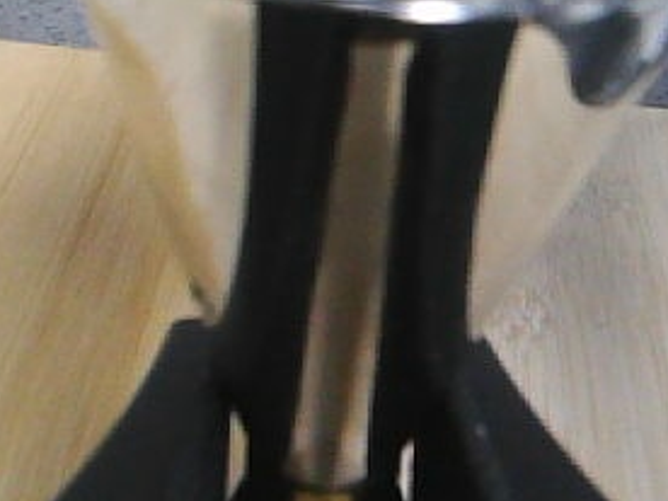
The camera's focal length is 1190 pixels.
Work out how far the spot at pixel (376, 146) is from the camera's viewpoint. Measure in meters. No need to be exact. Number only. 0.07
Give the depth of the spot at pixel (478, 76) relative to the camera. Measure in meters. No need to be exact. Number only. 0.06
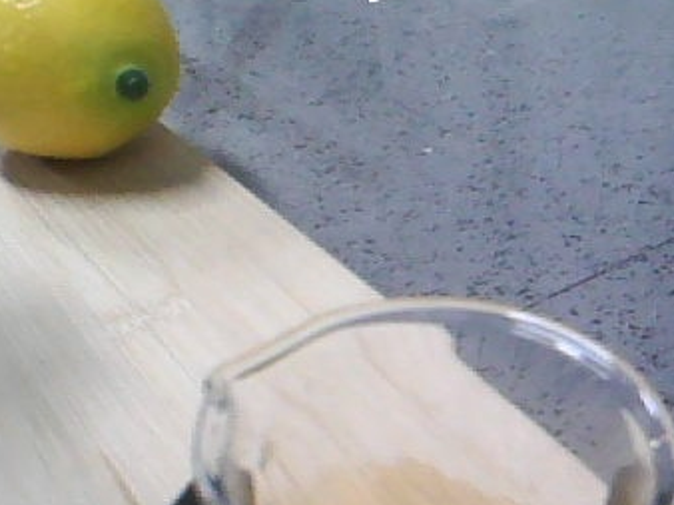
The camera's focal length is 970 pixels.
Work out how far the spot at pixel (76, 312) is from the camera's viewpoint. Measure in meters. No need to be exact. Number only. 0.24
Give the depth of the spot at pixel (361, 380) relative to the camera. Measure in meters. No need to be exact. Number only. 0.11
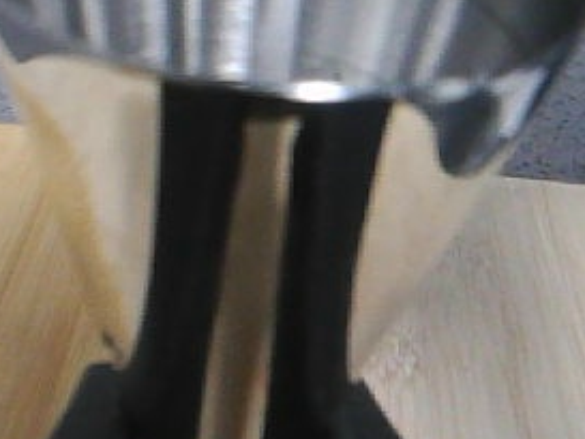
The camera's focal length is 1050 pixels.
Work out how far the spot at pixel (331, 422) is from the camera's viewpoint. Measure in meters. No need to be exact. Number only. 0.10
Give the depth of the spot at pixel (133, 279) relative to the camera. Measure in meters. No need to be exact. Number only. 0.08
